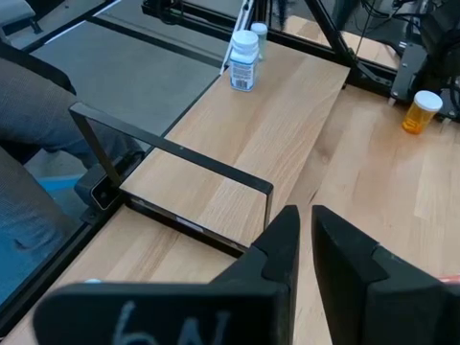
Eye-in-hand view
Moving straight along its axis, the tool tip reaches the level of the white bottle at (244,39) after forty centimetres.
In the photo, the white bottle at (244,39) is found to the left of the gripper.
